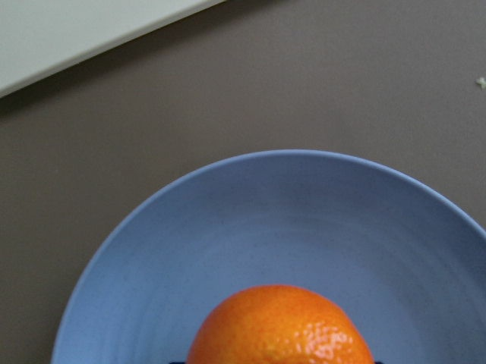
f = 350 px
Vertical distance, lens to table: 196 millimetres
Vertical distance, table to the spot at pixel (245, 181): 24 millimetres
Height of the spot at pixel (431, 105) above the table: 0 millimetres
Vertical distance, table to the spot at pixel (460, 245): 23 millimetres
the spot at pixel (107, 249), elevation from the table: 31 millimetres
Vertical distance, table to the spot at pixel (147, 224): 27 millimetres
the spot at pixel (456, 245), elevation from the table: 22 millimetres
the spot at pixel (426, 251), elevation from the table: 15 millimetres
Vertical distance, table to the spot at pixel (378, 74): 0 millimetres
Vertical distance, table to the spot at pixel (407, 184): 25 millimetres
